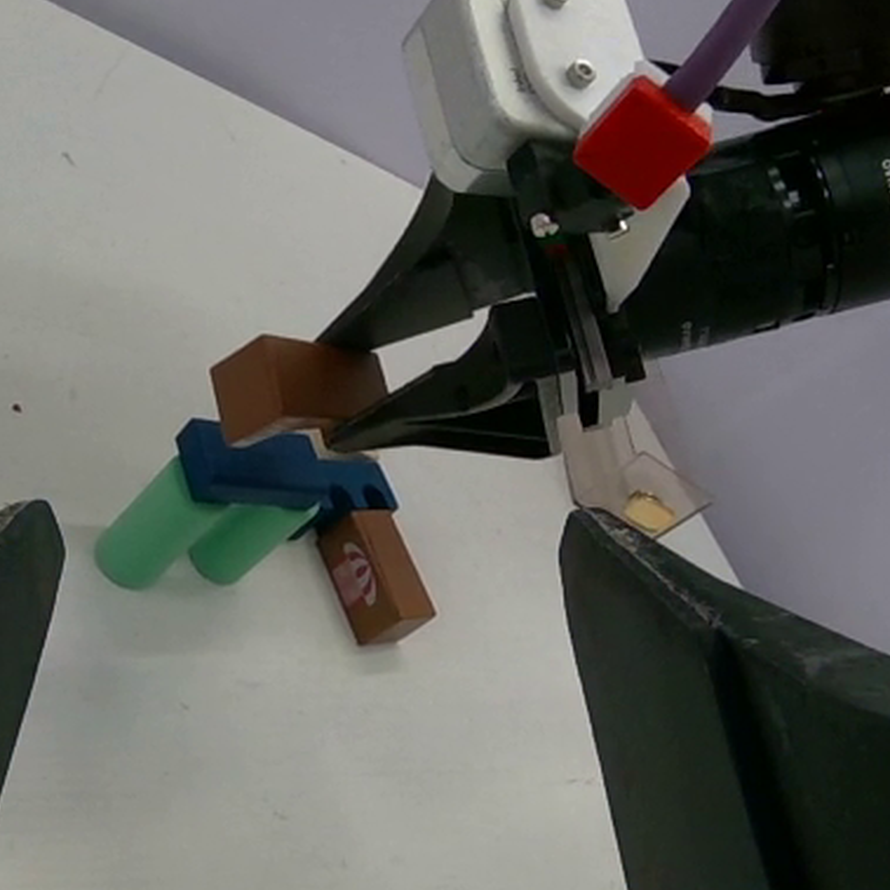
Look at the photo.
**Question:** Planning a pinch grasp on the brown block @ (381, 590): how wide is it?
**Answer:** 0.040 meters.

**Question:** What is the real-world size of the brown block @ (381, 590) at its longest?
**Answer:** 0.062 meters.

